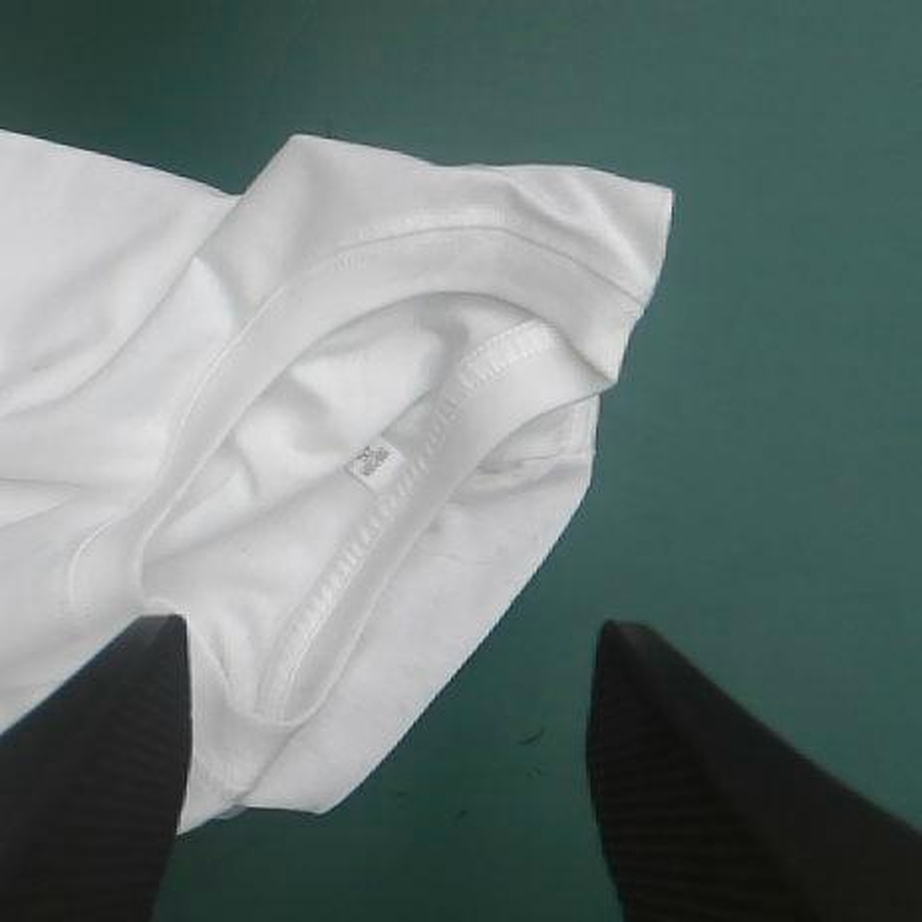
**I want to know the distance between the gripper fingertips and the small sewn label at pixel <368, 463>.
[1] 26.4 inches
[2] 7.1 inches
[3] 11.1 inches
[4] 17.1 inches**
[2]

